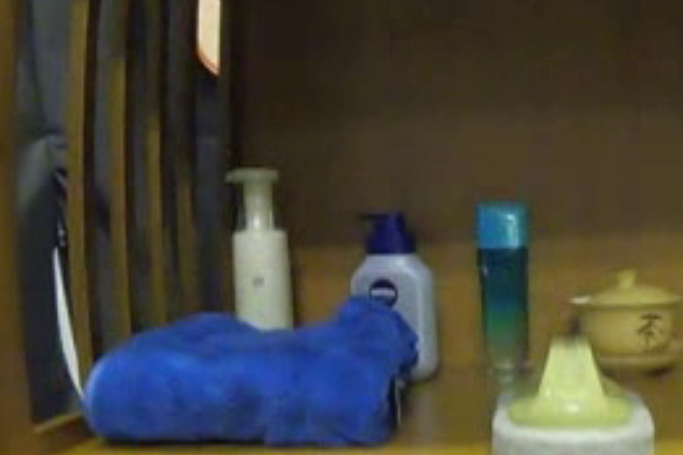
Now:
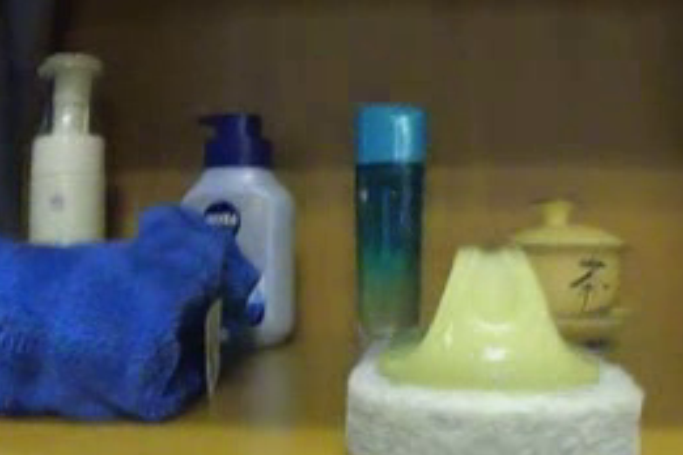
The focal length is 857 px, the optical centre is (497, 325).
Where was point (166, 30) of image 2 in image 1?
[316, 134]
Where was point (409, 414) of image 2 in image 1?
[526, 441]
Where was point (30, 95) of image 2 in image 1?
[216, 195]
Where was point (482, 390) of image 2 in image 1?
[566, 430]
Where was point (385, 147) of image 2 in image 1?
[499, 236]
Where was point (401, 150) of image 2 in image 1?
[511, 238]
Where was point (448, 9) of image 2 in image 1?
[538, 114]
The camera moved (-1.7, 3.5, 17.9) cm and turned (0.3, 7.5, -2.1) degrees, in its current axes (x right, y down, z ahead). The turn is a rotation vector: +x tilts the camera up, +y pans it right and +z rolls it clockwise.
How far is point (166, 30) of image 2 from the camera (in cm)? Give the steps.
Same point in image 1: (316, 134)
Lens distortion: too large to triangulate
Depth ≈ 50.5 cm
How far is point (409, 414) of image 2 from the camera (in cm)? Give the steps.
Same point in image 1: (526, 441)
Lens distortion: too large to triangulate
Depth ≈ 20.2 cm
